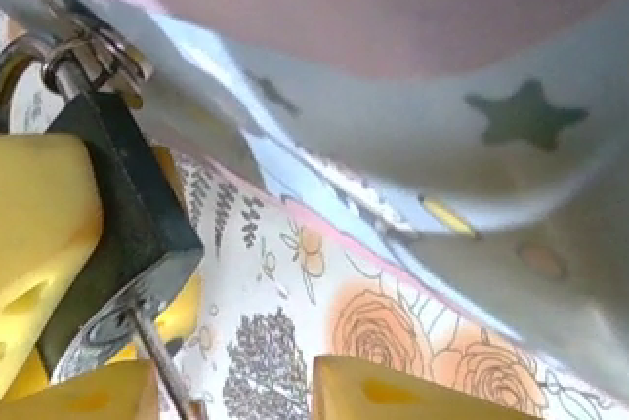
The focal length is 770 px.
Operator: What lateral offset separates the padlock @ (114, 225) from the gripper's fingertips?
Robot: Left: 0.015 metres
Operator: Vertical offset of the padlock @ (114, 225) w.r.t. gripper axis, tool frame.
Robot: Up: 0.017 metres
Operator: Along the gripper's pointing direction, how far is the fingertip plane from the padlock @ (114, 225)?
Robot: Approximately 0.012 metres
